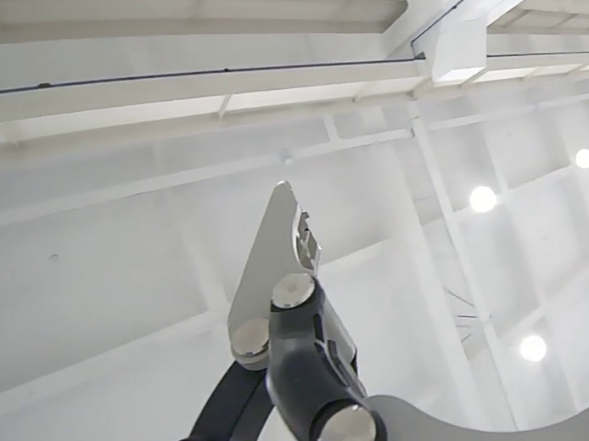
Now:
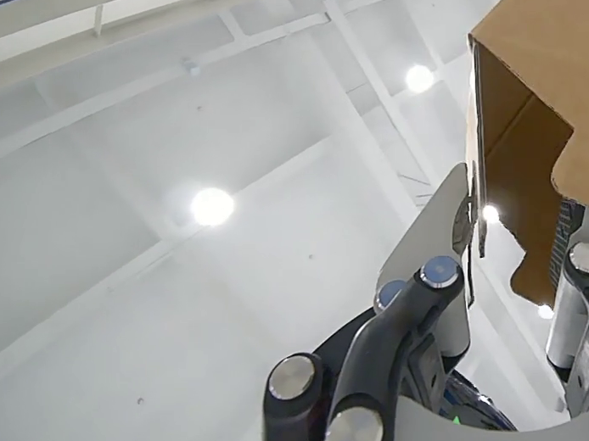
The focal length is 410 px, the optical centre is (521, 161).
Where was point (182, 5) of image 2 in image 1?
[296, 107]
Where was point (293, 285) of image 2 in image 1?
hidden
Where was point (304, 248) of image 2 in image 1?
hidden
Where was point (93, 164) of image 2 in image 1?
[175, 228]
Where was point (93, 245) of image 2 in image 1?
[146, 303]
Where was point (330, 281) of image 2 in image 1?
hidden
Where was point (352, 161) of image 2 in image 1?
[400, 268]
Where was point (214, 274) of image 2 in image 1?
hidden
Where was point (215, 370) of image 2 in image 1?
out of view
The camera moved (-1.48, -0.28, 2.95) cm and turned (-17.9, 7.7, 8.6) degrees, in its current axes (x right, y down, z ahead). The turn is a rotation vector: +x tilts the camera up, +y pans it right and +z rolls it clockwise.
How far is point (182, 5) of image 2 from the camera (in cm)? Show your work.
In image 1: (296, 107)
Lens distortion: too large to triangulate
Depth by eye: about 244.0 cm
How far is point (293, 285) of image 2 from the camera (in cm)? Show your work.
In image 1: hidden, so can't triangulate
Depth by eye: about 276.3 cm
